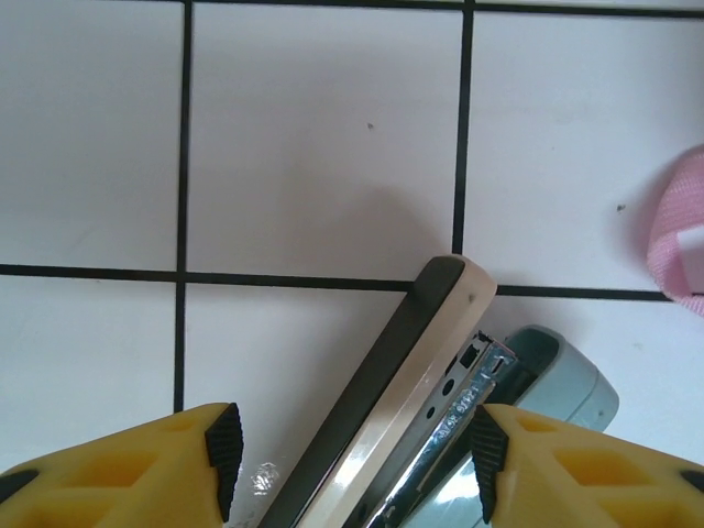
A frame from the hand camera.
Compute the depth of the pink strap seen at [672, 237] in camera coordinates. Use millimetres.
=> About 155 mm
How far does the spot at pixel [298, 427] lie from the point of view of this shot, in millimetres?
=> About 160 mm
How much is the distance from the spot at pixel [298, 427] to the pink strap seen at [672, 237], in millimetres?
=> About 152 mm
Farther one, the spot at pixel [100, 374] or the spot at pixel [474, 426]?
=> The spot at pixel [100, 374]
